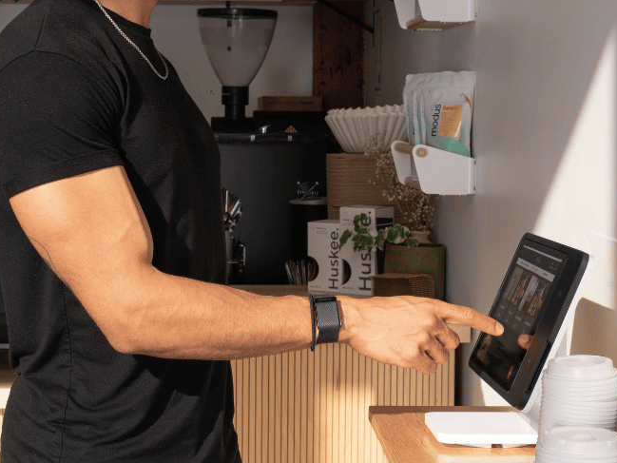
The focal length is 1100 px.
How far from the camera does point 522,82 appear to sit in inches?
69.0

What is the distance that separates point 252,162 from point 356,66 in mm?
1749

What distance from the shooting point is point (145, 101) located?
118 cm

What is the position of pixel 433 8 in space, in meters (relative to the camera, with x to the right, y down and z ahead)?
(0.23, -0.42, 2.05)

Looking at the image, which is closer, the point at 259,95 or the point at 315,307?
the point at 315,307

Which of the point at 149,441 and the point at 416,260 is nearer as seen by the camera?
the point at 149,441

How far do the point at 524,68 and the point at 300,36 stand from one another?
2.72 metres

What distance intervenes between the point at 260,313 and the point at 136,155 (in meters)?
0.22

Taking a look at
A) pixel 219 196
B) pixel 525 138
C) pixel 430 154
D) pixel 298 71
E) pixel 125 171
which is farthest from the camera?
pixel 298 71

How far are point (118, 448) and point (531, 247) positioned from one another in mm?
592

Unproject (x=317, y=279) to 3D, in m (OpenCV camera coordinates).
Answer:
(0.02, 0.10, 2.39)

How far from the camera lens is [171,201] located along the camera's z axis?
3.94 feet

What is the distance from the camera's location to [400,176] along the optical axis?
2283 millimetres

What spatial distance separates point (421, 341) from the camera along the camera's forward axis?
1.18 metres

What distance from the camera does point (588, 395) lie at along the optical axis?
3.89 feet

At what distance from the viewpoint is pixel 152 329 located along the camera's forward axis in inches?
42.9

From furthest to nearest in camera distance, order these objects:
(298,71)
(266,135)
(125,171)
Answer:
(298,71) → (266,135) → (125,171)

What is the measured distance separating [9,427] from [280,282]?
4.40 ft

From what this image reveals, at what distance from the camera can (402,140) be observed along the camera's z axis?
2462 mm

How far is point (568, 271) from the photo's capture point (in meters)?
1.31

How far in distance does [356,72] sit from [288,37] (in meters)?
0.34

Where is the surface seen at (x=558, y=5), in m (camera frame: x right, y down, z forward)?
(0.35, -0.32, 1.55)
